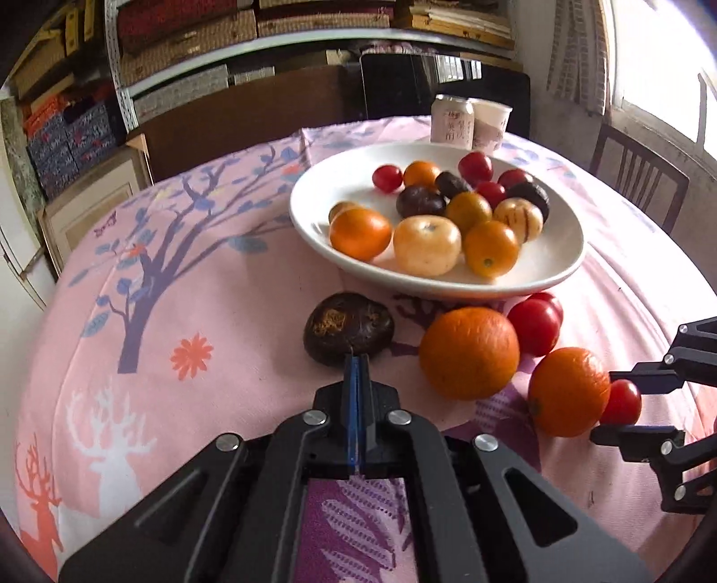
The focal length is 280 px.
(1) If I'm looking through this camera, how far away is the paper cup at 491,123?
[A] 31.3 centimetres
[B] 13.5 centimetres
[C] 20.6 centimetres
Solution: [A] 31.3 centimetres
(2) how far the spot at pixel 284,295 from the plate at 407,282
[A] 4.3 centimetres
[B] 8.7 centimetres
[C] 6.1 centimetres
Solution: [B] 8.7 centimetres
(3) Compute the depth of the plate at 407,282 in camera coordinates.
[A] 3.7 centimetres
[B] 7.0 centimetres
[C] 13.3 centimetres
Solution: [C] 13.3 centimetres
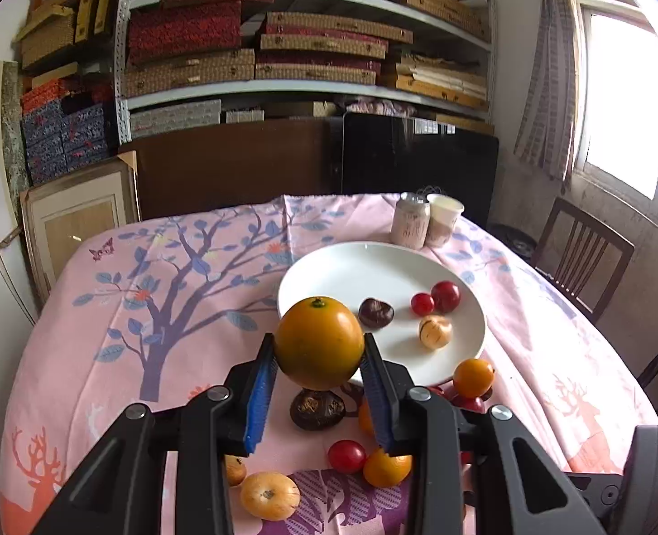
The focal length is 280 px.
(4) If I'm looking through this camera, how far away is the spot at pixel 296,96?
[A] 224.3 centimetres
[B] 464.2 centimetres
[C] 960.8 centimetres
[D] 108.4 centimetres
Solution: [D] 108.4 centimetres
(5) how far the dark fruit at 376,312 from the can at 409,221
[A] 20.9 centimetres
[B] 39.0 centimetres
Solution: [A] 20.9 centimetres
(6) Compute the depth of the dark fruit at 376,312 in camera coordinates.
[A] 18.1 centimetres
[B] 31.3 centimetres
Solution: [B] 31.3 centimetres
